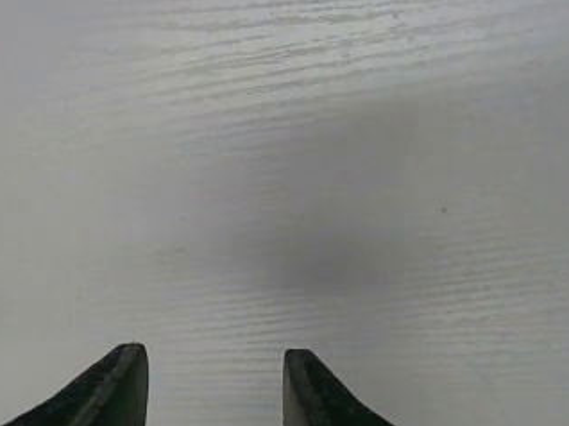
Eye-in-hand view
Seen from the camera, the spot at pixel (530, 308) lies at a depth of 22 centimeters.
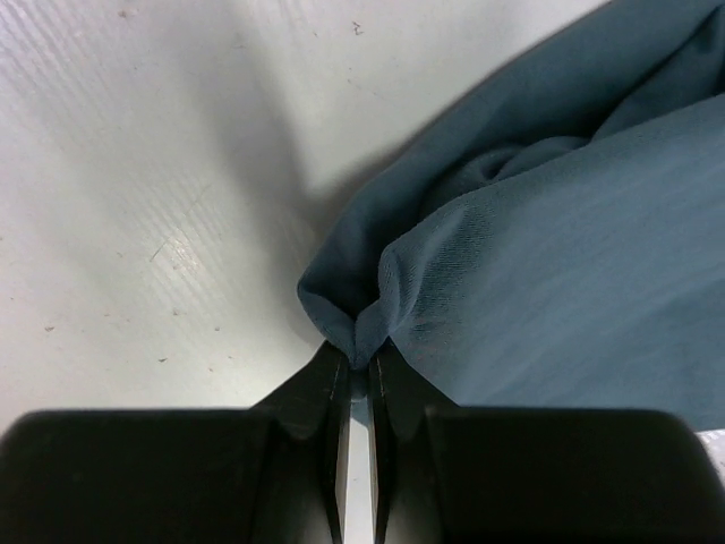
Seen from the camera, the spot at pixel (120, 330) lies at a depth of 16 centimeters.
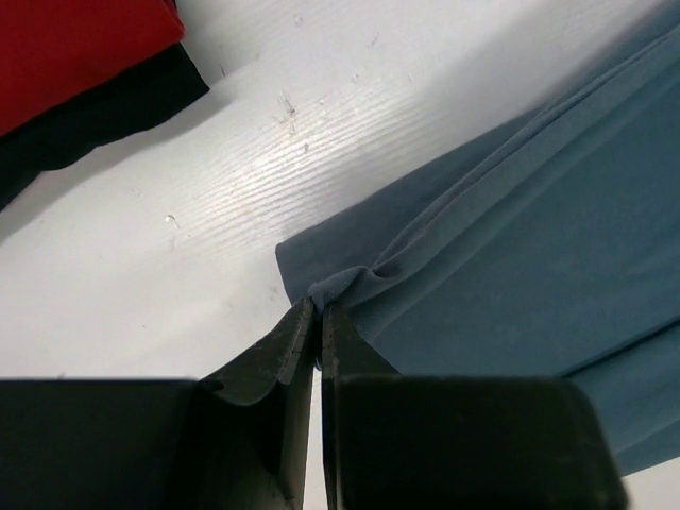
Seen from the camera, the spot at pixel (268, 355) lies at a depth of 9 centimeters.
